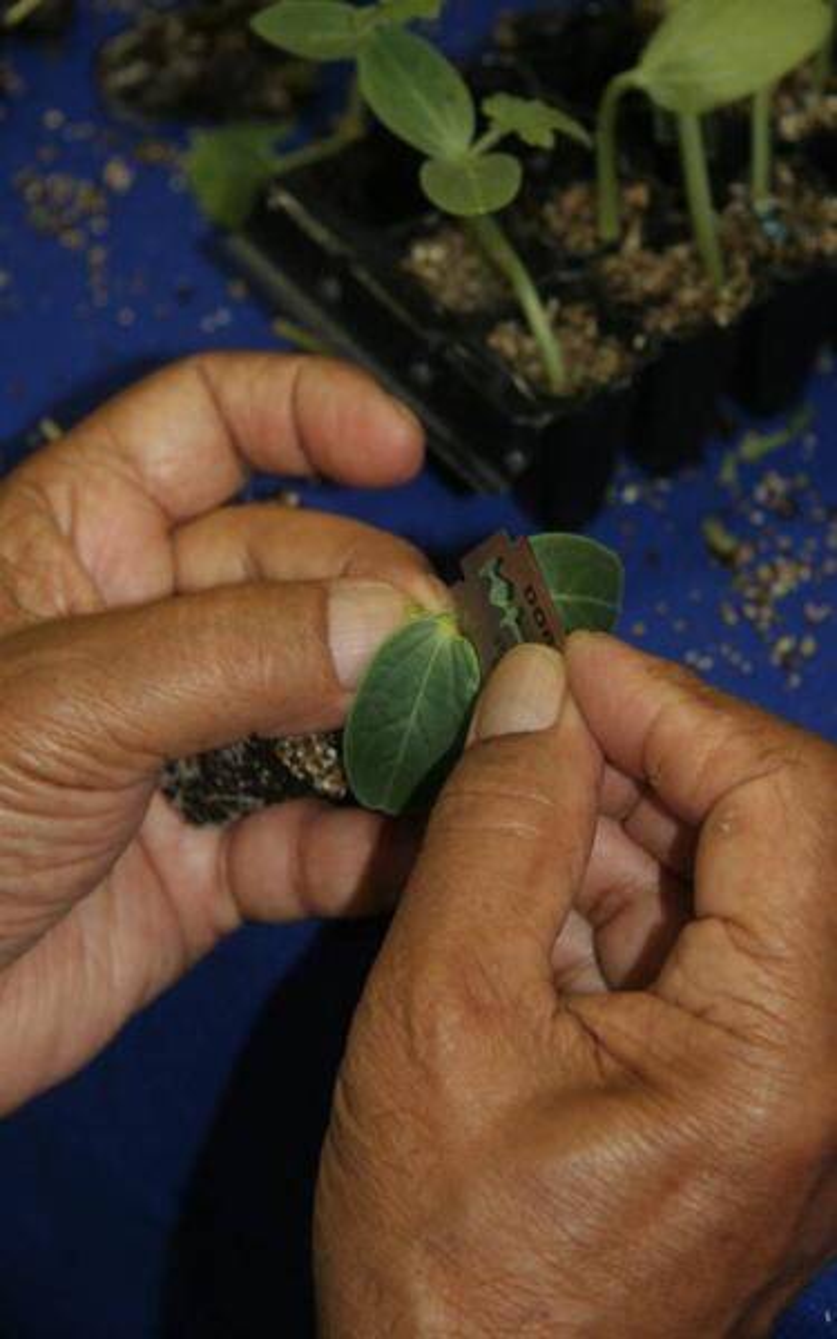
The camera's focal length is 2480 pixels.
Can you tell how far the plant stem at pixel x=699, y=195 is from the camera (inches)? Maybe 24.6 inches.
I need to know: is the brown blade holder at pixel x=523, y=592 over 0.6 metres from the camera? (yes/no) no
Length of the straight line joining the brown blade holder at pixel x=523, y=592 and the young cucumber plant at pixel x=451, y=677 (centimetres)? Somewhere around 2.8 centimetres.
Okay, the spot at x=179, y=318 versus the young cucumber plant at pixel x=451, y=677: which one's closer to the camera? It's the young cucumber plant at pixel x=451, y=677.
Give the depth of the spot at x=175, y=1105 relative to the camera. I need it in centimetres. Close to 57.1 centimetres.
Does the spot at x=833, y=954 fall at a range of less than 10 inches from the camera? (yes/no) no
